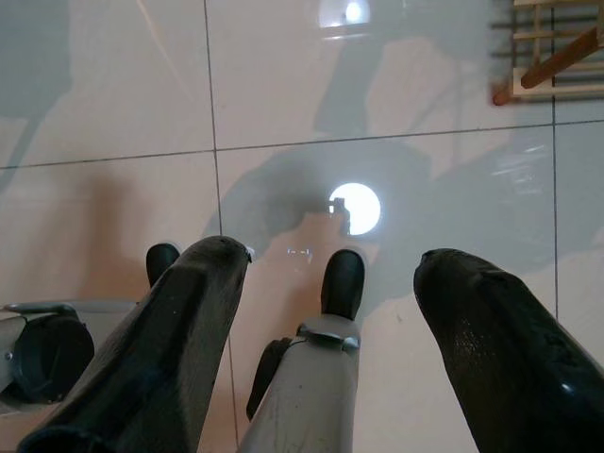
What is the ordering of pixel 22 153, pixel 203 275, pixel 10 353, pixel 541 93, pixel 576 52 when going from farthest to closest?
pixel 22 153 → pixel 541 93 → pixel 576 52 → pixel 10 353 → pixel 203 275

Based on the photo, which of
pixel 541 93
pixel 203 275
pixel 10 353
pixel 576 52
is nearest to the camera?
pixel 203 275

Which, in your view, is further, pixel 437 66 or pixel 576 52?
pixel 437 66

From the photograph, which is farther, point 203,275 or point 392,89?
point 392,89

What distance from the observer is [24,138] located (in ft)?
2.427

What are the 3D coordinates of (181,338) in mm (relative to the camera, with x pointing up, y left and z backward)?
(-19, 20, -62)

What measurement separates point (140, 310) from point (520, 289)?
67 mm

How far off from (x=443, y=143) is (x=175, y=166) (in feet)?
1.546

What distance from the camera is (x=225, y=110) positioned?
2.216 feet

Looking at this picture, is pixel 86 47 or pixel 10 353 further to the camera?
pixel 86 47

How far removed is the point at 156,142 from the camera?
2.247ft

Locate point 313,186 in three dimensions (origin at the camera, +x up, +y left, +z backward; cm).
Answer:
(6.3, -2.0, -66.7)

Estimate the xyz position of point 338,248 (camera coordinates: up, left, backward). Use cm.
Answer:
(-4.6, -6.3, -67.0)

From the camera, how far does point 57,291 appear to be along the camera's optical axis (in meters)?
0.772

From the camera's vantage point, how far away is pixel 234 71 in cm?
66.6

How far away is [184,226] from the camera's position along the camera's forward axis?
0.693 metres

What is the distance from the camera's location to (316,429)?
0.654ft

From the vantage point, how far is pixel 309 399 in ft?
0.746

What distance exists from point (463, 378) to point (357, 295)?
55.8cm

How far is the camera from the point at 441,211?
0.647 m

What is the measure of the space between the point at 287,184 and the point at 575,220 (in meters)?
0.485

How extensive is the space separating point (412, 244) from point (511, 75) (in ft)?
0.999

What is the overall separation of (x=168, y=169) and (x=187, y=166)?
0.038m
